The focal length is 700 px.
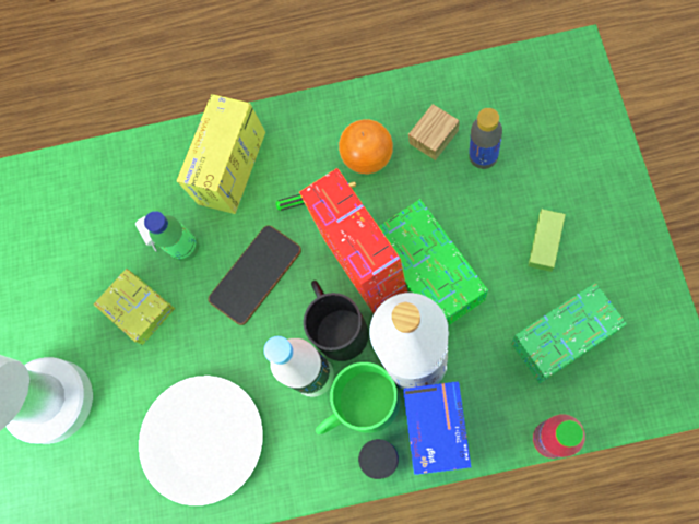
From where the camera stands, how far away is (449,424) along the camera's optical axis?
834 mm

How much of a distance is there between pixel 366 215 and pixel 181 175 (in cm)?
31.7

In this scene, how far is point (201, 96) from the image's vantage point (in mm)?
2019

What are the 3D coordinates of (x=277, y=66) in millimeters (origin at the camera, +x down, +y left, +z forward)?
(-557, 202, 2016)

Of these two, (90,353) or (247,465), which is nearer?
(247,465)

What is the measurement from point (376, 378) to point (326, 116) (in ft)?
1.42

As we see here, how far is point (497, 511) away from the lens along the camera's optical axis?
63.17 inches

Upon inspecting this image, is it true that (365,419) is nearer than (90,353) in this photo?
Yes

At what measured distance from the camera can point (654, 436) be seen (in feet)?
3.09

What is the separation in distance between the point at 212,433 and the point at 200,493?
0.270ft

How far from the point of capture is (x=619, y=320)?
36.42 inches

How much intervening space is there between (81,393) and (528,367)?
0.64 m

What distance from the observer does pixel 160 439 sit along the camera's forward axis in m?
1.02

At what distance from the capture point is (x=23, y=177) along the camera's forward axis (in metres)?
1.18

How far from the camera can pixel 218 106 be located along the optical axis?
1064 millimetres

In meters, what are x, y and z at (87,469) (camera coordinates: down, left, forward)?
(0.297, 0.372, 1.031)

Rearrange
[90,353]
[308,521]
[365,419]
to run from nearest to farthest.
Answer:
[365,419], [90,353], [308,521]
